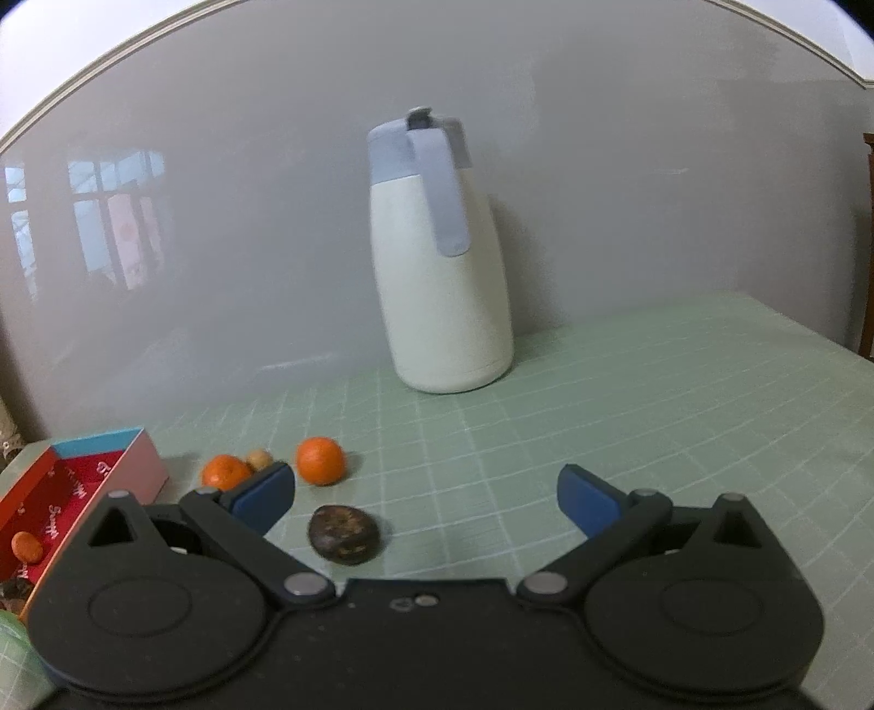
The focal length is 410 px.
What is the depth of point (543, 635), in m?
0.045
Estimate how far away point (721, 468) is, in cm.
22.5
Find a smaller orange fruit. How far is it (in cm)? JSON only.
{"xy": [320, 459], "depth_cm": 28.7}
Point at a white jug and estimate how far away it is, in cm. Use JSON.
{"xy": [441, 282], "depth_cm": 34.7}
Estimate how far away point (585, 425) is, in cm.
30.8
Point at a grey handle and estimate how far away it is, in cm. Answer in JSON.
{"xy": [429, 144], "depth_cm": 27.6}
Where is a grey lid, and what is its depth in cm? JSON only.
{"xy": [389, 149], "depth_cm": 31.5}
